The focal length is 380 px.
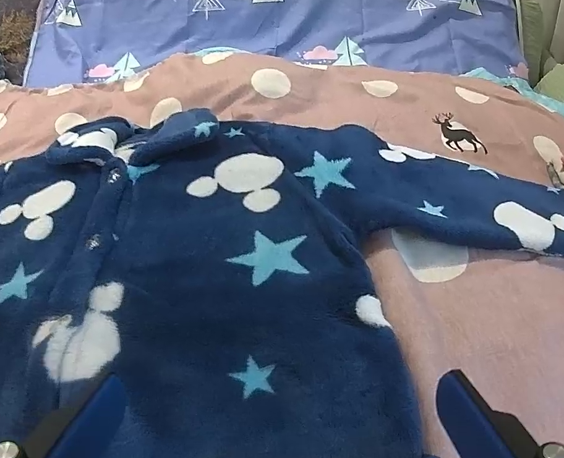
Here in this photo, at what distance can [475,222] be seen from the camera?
10.91 inches

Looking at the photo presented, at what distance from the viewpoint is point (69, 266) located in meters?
0.247

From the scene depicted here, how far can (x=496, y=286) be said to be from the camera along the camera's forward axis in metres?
0.241

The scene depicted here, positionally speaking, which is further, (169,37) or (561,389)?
(169,37)

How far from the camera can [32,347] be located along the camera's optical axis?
185mm

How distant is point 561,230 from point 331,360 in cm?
23.8

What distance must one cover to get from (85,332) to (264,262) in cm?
12.4

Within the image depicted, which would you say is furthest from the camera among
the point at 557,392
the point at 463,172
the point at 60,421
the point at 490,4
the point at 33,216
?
the point at 490,4

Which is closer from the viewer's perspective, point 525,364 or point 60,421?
point 60,421

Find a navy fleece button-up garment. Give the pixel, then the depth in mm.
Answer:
[179,305], 225 mm

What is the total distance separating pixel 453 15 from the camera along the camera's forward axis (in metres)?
0.897

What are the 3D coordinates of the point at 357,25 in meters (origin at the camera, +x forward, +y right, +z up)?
(0.923, 0.202, 0.559)

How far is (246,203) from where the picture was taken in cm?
30.4

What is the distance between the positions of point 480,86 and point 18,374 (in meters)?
0.863

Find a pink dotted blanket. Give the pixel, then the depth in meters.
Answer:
(525, 341), 0.204 meters

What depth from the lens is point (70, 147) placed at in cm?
35.1

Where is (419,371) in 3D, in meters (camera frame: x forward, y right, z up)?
(0.186, 0.075, -0.075)

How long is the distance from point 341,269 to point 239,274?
2.62 inches

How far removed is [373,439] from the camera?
0.154 m
